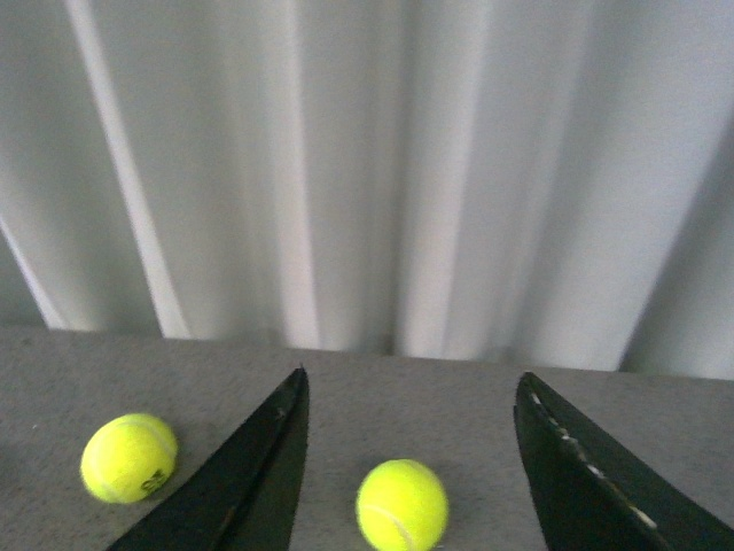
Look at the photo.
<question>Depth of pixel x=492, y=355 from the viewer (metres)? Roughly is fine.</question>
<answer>0.56 metres</answer>
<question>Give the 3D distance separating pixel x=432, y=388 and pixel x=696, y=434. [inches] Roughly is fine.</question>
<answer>10 inches</answer>
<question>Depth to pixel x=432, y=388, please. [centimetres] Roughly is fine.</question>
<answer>50 centimetres</answer>
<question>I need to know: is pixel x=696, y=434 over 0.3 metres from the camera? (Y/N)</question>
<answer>Y</answer>
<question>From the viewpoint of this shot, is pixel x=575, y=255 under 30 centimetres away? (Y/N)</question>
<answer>N</answer>
